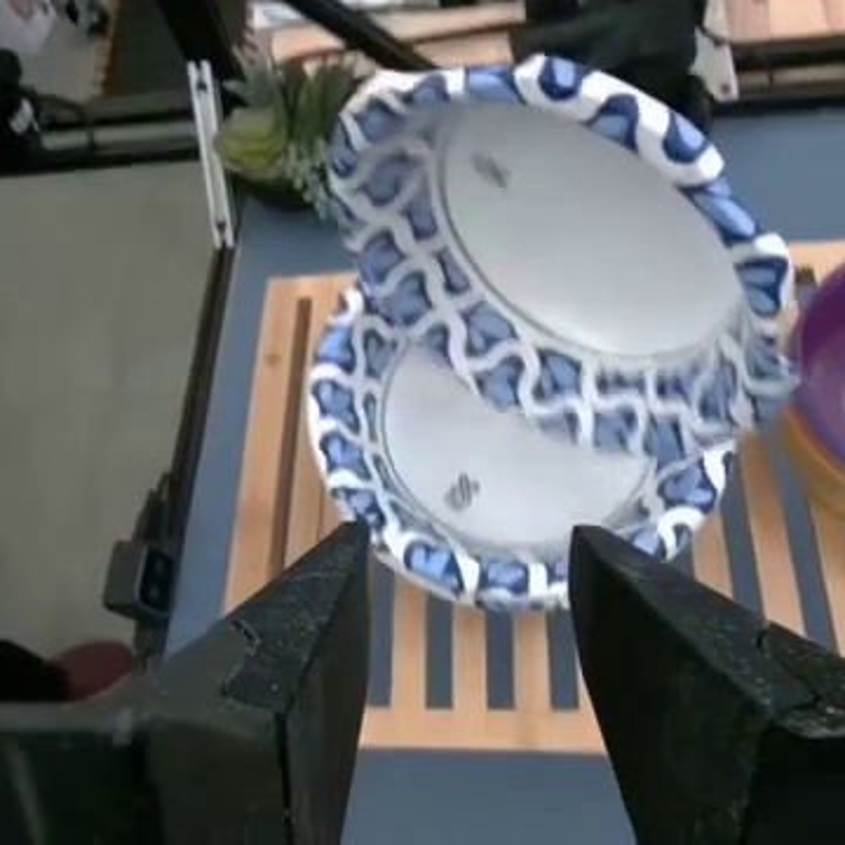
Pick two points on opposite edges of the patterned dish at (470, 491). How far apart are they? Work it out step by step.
Actual size ≈ 16.0 cm
Opposite edges: (307, 407), (670, 555)
Size in the image = √((670 - 307)² + (555 - 407)²) = 392 px
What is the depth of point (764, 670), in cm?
6.3
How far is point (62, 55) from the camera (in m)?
2.460
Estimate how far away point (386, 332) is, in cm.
35.6
